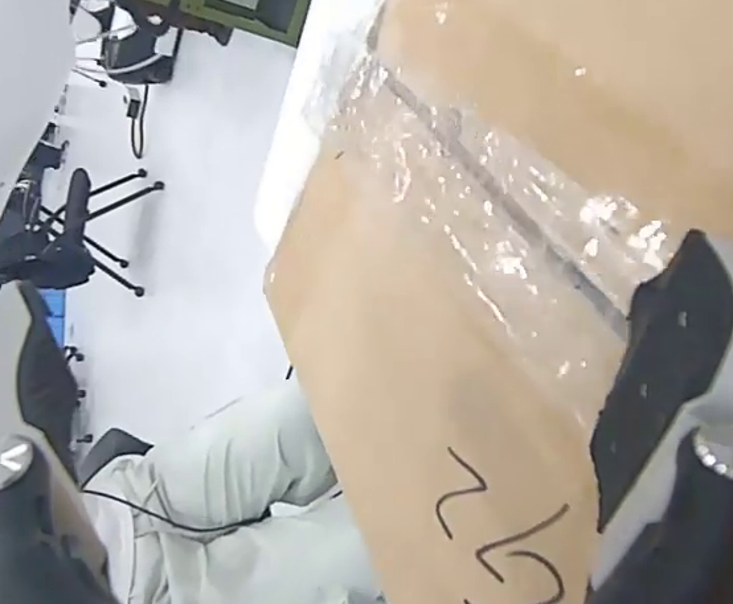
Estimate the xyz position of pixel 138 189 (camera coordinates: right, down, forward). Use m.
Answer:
(-1.255, -0.597, 3.345)

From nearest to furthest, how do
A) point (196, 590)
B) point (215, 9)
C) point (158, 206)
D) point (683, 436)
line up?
point (683, 436), point (196, 590), point (215, 9), point (158, 206)

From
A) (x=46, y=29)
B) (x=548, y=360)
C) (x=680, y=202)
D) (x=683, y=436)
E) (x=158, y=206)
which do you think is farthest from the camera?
(x=158, y=206)

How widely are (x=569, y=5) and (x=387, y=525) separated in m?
0.160

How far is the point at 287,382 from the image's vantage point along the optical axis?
922 mm

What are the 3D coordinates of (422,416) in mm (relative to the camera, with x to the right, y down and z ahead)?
(15, 35, 192)

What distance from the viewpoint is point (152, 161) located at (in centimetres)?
324.2

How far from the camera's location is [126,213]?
11.683 feet

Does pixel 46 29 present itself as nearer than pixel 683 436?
No

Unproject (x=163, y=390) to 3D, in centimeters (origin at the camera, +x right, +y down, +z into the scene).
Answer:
(-92.3, 39.8, 282.5)

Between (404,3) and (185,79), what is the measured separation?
300.0 centimetres

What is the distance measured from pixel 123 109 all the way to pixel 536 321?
12.518 ft

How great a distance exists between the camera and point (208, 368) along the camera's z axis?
2.424 metres

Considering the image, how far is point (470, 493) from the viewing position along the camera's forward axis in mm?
173

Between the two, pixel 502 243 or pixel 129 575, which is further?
pixel 129 575

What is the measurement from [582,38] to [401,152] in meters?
0.074

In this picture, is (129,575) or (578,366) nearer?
(578,366)

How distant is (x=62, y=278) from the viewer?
10.430 ft

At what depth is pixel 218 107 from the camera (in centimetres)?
255.5

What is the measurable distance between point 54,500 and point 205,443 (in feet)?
3.015

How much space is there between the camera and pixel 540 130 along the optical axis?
0.152 m

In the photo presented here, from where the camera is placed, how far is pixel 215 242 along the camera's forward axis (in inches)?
97.77

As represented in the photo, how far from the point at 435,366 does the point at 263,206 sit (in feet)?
1.789
